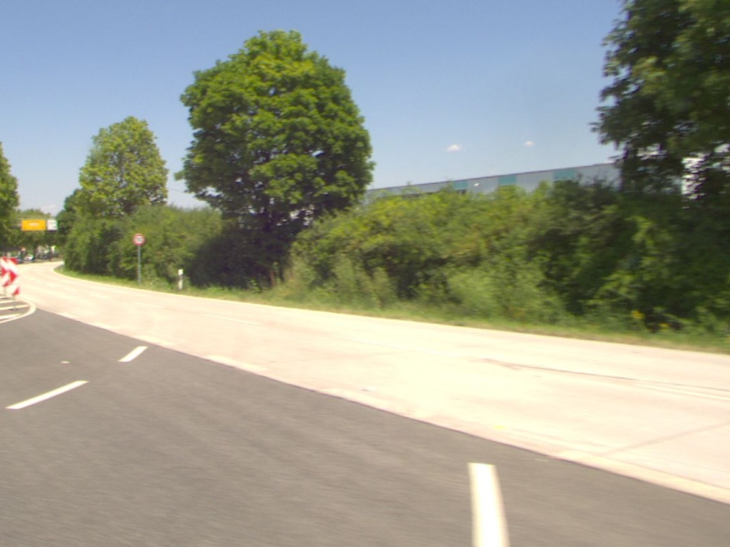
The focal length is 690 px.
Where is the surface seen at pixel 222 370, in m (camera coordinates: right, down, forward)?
(-1.88, 1.23, 9.04)

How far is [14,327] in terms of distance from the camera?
1375 centimetres

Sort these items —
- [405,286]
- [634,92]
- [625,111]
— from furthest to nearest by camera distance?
[405,286]
[625,111]
[634,92]

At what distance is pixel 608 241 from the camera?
692 inches

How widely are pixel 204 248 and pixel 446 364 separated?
29.3m

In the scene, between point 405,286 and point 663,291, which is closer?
point 663,291

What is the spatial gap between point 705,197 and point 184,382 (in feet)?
43.6

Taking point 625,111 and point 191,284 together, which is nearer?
point 625,111

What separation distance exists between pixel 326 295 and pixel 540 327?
11.2 m

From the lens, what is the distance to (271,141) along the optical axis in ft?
94.3

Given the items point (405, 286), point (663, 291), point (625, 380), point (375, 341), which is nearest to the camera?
point (625, 380)

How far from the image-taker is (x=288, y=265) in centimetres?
3107

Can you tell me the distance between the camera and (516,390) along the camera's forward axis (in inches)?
330

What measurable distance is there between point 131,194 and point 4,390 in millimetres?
47711

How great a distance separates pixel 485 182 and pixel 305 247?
3783cm

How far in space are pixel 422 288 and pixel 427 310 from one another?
0.95m

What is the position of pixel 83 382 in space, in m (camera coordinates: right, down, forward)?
(-3.37, 1.28, 7.93)

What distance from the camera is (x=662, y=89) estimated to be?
50.3 ft

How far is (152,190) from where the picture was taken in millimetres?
53271

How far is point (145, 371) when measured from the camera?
890 centimetres

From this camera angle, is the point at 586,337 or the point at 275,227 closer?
the point at 586,337

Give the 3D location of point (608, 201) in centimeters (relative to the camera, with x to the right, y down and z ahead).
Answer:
(575, -168, 1796)

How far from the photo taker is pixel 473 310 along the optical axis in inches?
767
